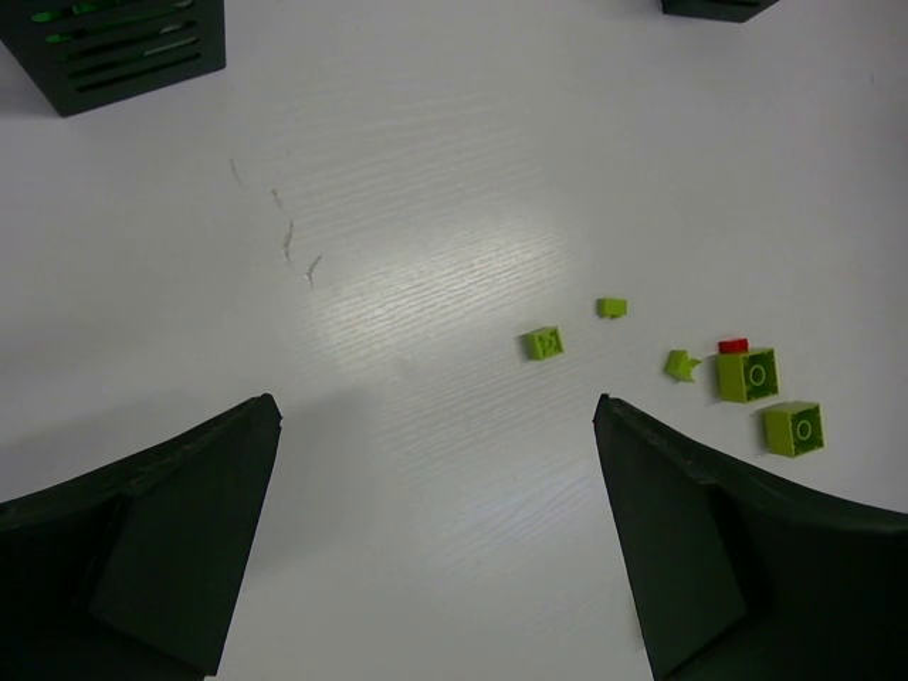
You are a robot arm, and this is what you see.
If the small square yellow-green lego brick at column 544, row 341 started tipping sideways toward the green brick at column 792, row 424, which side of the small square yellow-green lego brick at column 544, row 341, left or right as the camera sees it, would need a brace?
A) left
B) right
B
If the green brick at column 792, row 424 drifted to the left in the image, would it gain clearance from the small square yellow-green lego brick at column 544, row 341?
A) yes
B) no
B
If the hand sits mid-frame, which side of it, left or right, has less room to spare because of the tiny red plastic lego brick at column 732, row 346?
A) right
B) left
A
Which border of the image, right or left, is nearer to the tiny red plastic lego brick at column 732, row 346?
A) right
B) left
A
